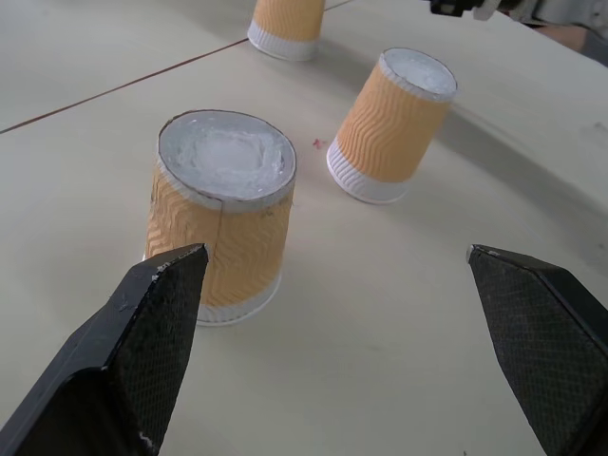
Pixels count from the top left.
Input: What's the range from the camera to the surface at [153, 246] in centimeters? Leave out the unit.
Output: 17.6
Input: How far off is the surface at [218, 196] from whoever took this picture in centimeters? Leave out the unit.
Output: 14.6
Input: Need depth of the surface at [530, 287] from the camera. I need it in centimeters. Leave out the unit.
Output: 7.5
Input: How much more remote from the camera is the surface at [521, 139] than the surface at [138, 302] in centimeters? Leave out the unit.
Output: 33.5
